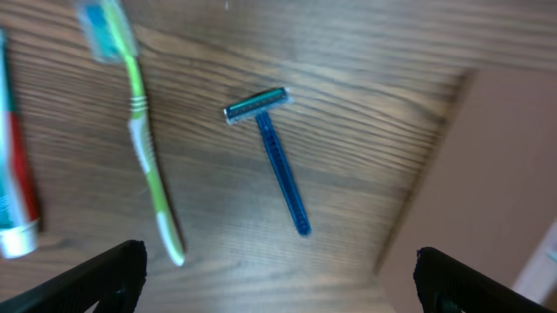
Compute the lateral displacement of the blue razor from the center of the fingertips.
Left by 16 mm

Along the direction of approach, how far does the blue razor lie ahead of the tips?
110 mm

Please report the up or down distance, in the wrist camera image, between the gripper's pointing line and the blue razor.
Up by 20 mm

